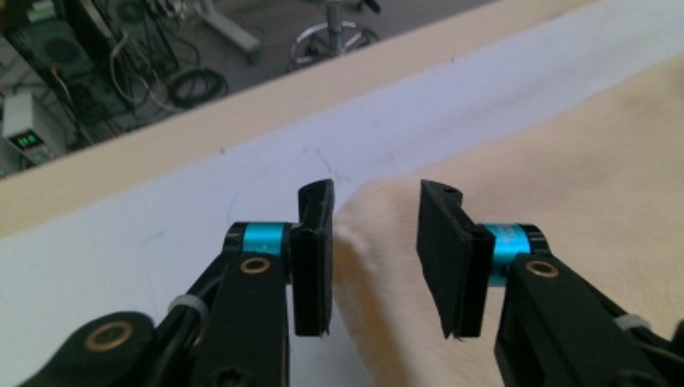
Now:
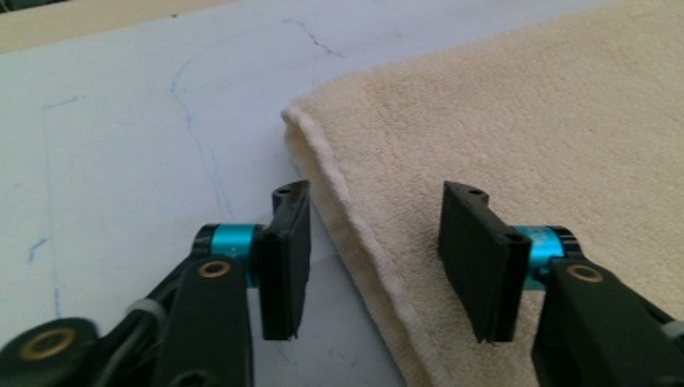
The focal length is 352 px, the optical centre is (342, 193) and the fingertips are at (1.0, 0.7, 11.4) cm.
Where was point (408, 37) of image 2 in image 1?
[401, 159]
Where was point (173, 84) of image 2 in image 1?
[228, 216]
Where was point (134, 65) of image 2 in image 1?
[199, 200]
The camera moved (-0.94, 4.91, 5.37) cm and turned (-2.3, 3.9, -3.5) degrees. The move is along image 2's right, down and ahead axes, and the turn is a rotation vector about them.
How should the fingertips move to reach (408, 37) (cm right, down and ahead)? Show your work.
In image 1: (401, 159)
Lens distortion: small
With the camera's turn undone = (401, 159) rotated by (2.3, -3.9, 3.5) degrees = (379, 148)
Parallax in y = 148 - 37 = 111 px
Pixels from centre = 148 - 193 = -45 px
Depth = (focal length * move down - pixels from centre * move ahead) / parallax = (352 * 4.91 - (-45) * 5.37) / 111 = (1728.32 - (-241.65)) / 111 = 1969.97 / 111 = 17.7 cm
Right of the camera = (x - centre x) * depth / focal length = (408 - 342) * 17.7 / 352 = 3.3 cm
Down from the camera = (y - centre y) * depth / focal length = (37 - 193) * 17.7 / 352 = -7.8 cm
Offset = (right, down, depth) - fingertips = (3.3, -7.8, 17.7) - (1.0, 0.7, 11.4) = (2.3, -8.5, 6.3) cm
Between the fingers? no
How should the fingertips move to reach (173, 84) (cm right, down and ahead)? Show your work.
In image 1: (228, 216)
Lens distortion: small
With the camera's turn undone = (228, 216) rotated by (2.3, -3.9, 3.5) degrees = (200, 194)
Parallax in y = 194 - 84 = 110 px
Pixels from centre = 194 - 193 = 1 px
Depth = (focal length * move down - pixels from centre * move ahead) / parallax = (352 * 4.91 - 1 * 5.37) / 110 = (1728.32 - 5.37) / 110 = 1722.95 / 110 = 15.7 cm
Right of the camera = (x - centre x) * depth / focal length = (173 - 342) * 15.7 / 352 = -7.5 cm
Down from the camera = (y - centre y) * depth / focal length = (84 - 193) * 15.7 / 352 = -4.9 cm
Offset = (right, down, depth) - fingertips = (-7.5, -4.9, 15.7) - (1.0, 0.7, 11.4) = (-8.5, -5.6, 4.3) cm
Between the fingers? no
